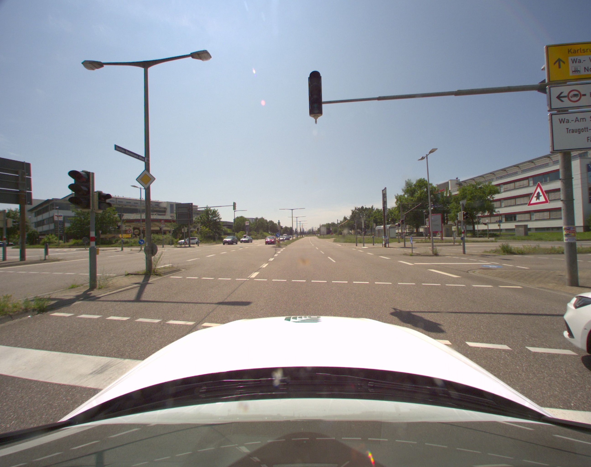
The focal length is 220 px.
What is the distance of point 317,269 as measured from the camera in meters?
9.86

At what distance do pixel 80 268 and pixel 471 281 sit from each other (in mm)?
17064

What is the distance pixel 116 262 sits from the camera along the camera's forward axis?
44.8 feet

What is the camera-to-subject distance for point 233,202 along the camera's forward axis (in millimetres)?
33072

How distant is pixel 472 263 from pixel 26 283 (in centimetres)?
1807

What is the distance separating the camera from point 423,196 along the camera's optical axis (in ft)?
196

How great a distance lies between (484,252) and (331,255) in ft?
35.9

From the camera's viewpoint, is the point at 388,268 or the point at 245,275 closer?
the point at 245,275

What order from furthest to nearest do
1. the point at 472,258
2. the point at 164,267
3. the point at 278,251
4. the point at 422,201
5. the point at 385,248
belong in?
the point at 422,201, the point at 385,248, the point at 278,251, the point at 472,258, the point at 164,267

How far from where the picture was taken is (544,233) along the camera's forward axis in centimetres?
3282

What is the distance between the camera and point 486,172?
54.4 m

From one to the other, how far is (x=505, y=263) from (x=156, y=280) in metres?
15.1

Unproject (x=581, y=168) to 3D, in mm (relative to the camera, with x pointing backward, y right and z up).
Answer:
(-34333, 43744, 9738)

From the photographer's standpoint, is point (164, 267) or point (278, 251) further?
point (278, 251)

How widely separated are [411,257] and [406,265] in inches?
147

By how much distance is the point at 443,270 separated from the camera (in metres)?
9.07

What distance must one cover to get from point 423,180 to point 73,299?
213 feet

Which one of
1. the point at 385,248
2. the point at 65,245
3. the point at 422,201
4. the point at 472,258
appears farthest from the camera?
the point at 422,201

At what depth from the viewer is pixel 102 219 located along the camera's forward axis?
4455 cm

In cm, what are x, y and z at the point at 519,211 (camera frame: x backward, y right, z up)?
(-4362, 4328, 403)

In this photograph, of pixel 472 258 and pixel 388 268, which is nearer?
pixel 388 268

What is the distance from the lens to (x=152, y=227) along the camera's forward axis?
67.3 metres

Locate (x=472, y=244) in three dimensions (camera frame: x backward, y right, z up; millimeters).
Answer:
(-23087, 18056, -1296)
